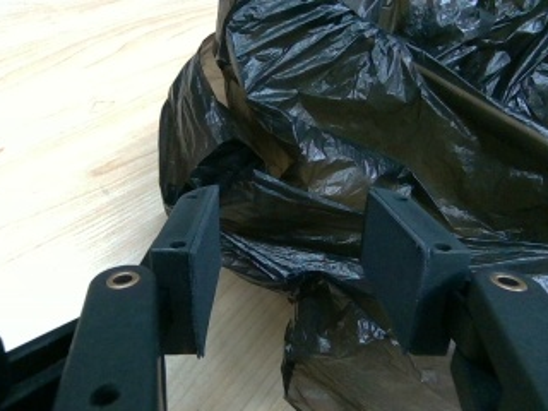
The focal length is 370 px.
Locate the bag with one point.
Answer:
[411, 103]

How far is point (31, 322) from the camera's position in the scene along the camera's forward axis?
0.595 feet

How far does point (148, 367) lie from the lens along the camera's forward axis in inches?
2.02

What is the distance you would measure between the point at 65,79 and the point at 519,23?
1.000ft

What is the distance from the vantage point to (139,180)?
24.5 cm

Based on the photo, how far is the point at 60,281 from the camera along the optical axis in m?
0.196

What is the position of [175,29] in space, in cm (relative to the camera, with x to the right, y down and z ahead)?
(-9.6, -17.2, 35.8)

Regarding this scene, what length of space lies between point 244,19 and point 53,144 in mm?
177

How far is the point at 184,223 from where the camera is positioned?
85 millimetres

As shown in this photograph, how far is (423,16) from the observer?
17.9 cm

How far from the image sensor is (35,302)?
187 mm

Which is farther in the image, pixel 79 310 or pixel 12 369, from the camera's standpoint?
pixel 79 310

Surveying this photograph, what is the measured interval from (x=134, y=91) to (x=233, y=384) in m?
0.233

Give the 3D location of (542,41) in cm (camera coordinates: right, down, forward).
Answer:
(12.9, -7.9, 18.4)

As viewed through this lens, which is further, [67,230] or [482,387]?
[67,230]

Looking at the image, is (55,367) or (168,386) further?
(168,386)

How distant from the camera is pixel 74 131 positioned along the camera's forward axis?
260mm

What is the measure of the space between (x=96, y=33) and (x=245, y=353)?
311 mm
